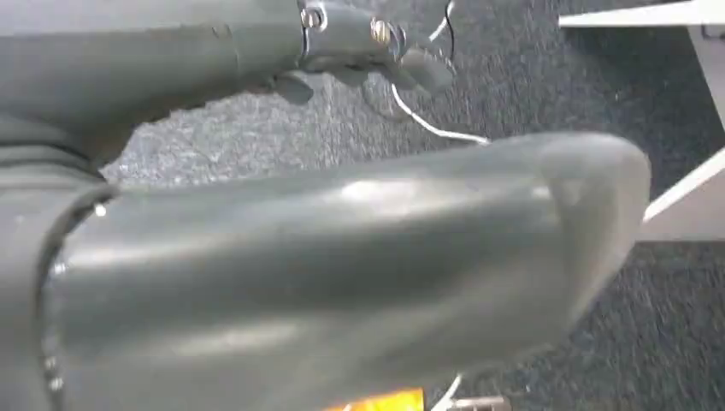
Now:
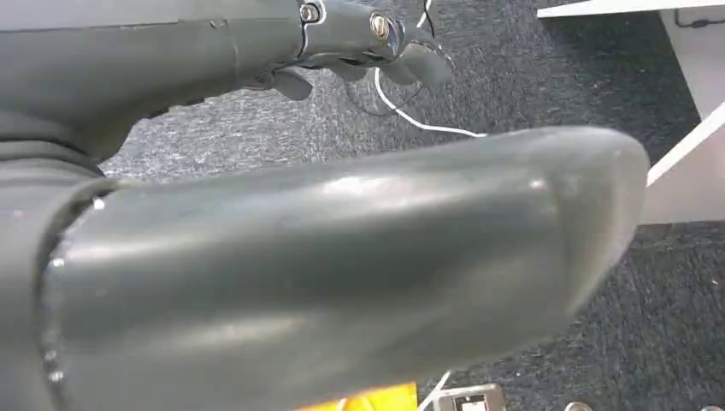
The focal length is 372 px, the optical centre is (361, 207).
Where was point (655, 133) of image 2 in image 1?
[676, 147]
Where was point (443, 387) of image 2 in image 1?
[450, 398]
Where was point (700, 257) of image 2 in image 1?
[721, 277]
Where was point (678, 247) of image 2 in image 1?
[698, 265]
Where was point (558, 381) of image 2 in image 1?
[569, 397]
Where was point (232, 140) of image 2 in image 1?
[247, 140]
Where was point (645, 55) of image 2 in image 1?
[668, 66]
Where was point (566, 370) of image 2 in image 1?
[577, 386]
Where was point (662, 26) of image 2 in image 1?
[687, 37]
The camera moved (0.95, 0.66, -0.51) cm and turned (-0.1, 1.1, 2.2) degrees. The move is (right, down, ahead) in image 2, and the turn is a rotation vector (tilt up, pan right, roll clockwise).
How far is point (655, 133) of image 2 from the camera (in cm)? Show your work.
Match in image 1: (676, 147)
Lens distortion: small
Without the rotation = (676, 147) rotated by (0.1, -1.1, -2.2) degrees = (662, 136)
Shift in x = 662 − 655 = 7 px, too small to triangulate
Depth ≈ 73.0 cm
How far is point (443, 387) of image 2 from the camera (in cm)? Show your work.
Match in image 1: (450, 398)
Lens distortion: small
Without the rotation = (450, 398) rotated by (0.1, -1.1, -2.2) degrees = (450, 393)
Shift in x = 450 − 443 = 7 px, too small to triangulate
Depth ≈ 58.4 cm
